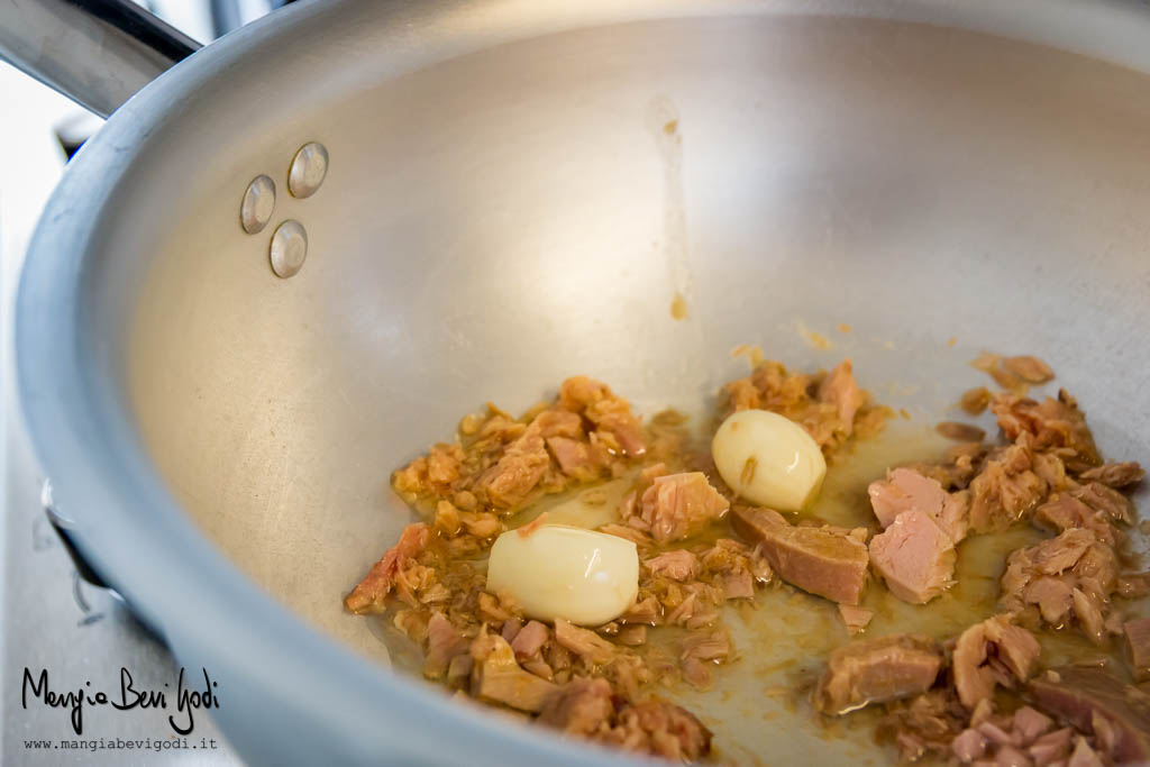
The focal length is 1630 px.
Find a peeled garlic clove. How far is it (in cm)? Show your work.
Location: (566, 573)
Endpoints: (487, 563), (638, 582)
Apparent size = √((638 - 487)² + (582 - 563)²) = 152 px
Physical size ≈ 2.8 cm
Distance from the camera = focal length × physical size / apparent size = 1630 × 2.8 / 152 = 30.0 cm
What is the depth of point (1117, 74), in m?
0.33
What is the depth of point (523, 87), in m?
0.34
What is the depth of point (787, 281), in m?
0.36
